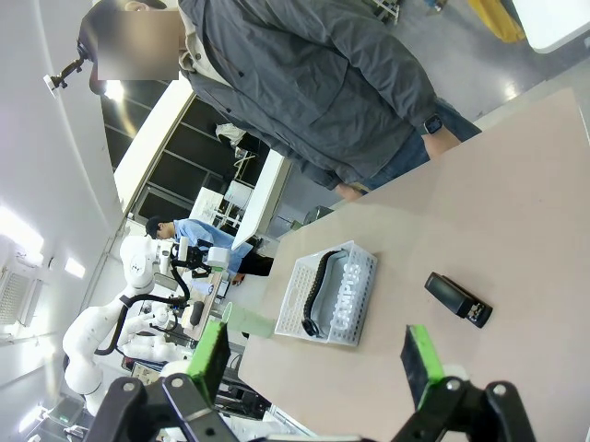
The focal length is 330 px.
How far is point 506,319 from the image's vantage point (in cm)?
35.6

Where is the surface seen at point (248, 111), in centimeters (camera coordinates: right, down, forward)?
(-11.5, -28.3, 78.4)

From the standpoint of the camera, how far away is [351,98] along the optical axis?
685 mm

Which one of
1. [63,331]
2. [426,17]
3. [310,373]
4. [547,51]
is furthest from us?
[63,331]

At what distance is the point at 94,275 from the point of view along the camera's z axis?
4.401 metres

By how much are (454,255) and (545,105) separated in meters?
0.292

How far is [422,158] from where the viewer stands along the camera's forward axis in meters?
0.793

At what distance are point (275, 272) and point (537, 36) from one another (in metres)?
1.147

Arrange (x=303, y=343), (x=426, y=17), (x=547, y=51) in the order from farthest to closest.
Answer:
(x=426, y=17) → (x=303, y=343) → (x=547, y=51)

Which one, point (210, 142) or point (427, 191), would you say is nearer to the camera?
point (427, 191)

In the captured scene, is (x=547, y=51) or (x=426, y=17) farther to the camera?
(x=426, y=17)

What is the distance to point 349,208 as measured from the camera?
0.926 m

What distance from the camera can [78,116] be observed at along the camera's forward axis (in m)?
2.430

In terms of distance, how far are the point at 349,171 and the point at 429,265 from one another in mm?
402

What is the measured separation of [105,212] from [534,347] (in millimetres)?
4715

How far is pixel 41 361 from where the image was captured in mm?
2834

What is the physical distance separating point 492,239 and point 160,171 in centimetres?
542.5

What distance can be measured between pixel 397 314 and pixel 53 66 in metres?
2.619

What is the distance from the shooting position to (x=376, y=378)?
0.534 meters

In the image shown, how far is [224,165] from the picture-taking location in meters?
5.457

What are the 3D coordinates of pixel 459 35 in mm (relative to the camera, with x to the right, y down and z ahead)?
(1323, -1546, 2156)

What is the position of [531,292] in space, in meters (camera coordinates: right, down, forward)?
(0.292, 0.081, 0.337)

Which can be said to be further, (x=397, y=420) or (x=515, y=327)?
(x=397, y=420)
